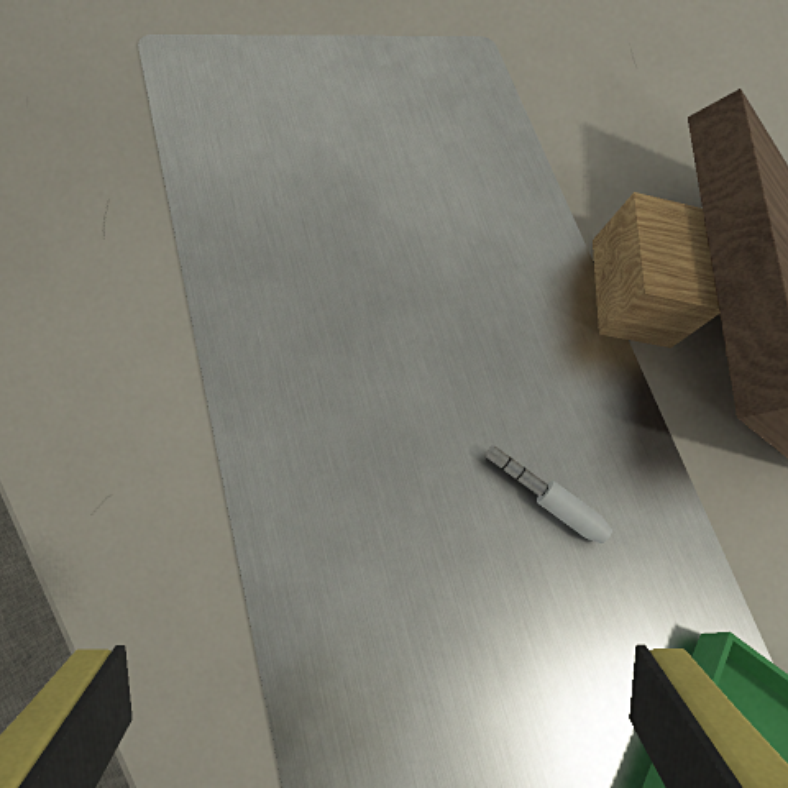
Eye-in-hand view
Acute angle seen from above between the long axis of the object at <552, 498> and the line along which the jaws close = 35°
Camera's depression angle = 63°
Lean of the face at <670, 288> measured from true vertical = 90°
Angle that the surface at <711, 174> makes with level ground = 60°
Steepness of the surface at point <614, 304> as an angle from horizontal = 90°
